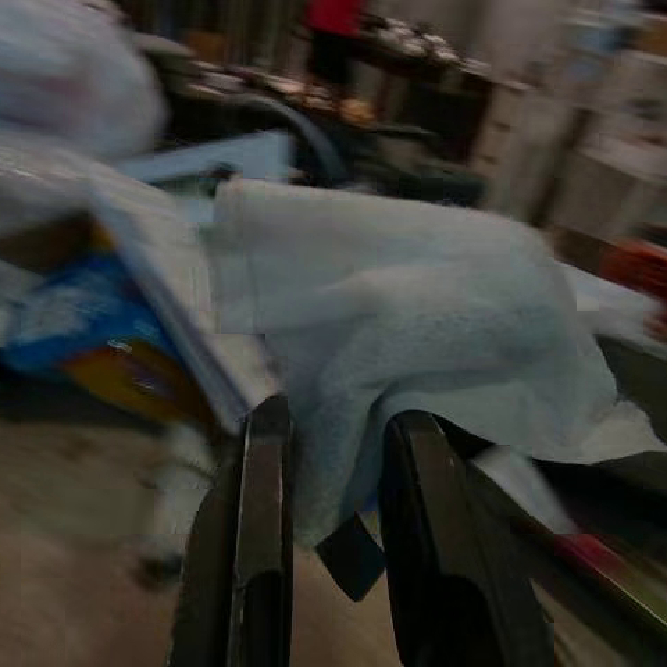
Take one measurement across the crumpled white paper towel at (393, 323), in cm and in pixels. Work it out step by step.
Real size ≈ 6.1 cm
Endpoints: (274, 363), (563, 267)
Apparent size = sqrt((563 - 274)^2 + (363 - 267)^2) = 305 px
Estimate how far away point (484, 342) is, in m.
0.101
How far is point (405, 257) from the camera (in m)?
0.105
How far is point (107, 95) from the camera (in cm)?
30.7
